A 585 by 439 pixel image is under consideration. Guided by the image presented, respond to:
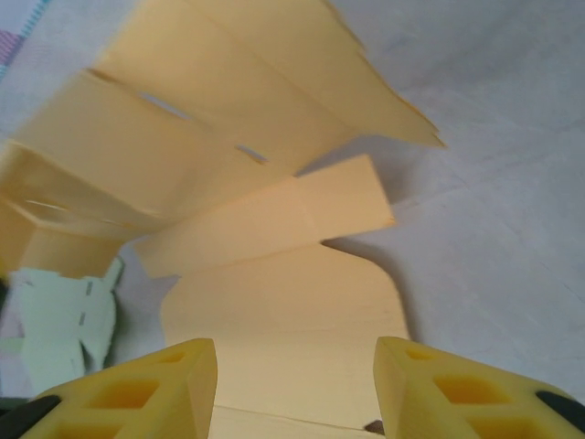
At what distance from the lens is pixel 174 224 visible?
0.28 meters

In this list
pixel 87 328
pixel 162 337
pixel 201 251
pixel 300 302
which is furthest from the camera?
pixel 87 328

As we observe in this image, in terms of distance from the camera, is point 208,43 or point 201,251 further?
point 201,251

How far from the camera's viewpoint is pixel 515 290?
148 mm

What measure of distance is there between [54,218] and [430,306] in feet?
0.77

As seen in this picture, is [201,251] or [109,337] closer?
[201,251]

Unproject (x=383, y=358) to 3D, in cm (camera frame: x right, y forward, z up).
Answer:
(2.2, 8.3, -3.2)

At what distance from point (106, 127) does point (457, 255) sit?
155mm

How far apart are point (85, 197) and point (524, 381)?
0.22 meters

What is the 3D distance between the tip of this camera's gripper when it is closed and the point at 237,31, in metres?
0.09

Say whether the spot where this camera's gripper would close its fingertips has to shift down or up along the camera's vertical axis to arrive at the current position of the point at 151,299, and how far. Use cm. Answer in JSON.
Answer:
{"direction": "down", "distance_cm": 3.5}

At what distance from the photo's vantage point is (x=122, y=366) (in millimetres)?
74

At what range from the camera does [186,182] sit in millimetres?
176

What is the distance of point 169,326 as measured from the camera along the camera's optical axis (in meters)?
0.30

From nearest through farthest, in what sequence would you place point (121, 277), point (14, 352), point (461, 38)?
point (461, 38)
point (121, 277)
point (14, 352)

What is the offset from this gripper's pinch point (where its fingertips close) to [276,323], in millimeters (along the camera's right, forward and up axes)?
(-9, 136, -30)

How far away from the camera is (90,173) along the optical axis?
141 mm

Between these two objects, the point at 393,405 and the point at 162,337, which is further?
the point at 162,337

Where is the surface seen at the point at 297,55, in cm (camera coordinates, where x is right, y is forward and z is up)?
(0.3, 11.0, 5.1)

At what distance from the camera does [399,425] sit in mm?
72

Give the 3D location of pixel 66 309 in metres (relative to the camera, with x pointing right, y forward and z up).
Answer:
(-0.271, 0.434, -0.108)

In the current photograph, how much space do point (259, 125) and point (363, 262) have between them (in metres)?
0.09

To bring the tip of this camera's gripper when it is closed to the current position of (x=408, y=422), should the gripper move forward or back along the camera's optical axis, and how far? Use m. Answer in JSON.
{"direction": "back", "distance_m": 0.025}

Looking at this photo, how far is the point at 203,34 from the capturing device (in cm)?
10.8

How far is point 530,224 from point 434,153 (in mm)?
49

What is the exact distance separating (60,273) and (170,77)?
22.9cm

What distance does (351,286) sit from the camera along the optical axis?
19.5cm
